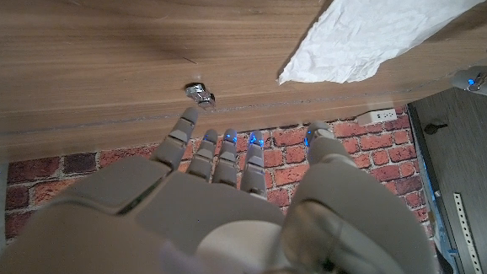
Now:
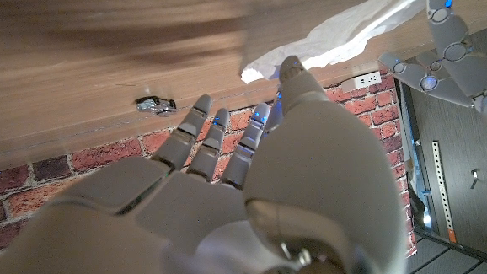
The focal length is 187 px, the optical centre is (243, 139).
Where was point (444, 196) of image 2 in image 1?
[475, 258]
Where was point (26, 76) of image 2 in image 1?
[134, 27]
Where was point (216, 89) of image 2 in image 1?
[251, 90]
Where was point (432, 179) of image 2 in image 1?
[458, 238]
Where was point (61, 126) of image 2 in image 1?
[117, 104]
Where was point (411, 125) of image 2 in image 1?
[428, 174]
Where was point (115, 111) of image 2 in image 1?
[164, 96]
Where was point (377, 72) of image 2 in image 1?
[393, 109]
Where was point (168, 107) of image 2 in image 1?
[209, 98]
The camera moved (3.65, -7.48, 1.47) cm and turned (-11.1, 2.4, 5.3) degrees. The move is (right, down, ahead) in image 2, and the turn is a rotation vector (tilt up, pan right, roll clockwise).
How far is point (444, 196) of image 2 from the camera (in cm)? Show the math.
In image 1: (475, 258)
Lens distortion: small, but non-square pixels can throw off triangulation
Depth by eye ≈ 168.6 cm
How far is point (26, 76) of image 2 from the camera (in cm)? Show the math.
In image 1: (134, 27)
Lens distortion: small, but non-square pixels can throw off triangulation
Depth by eye ≈ 13.1 cm
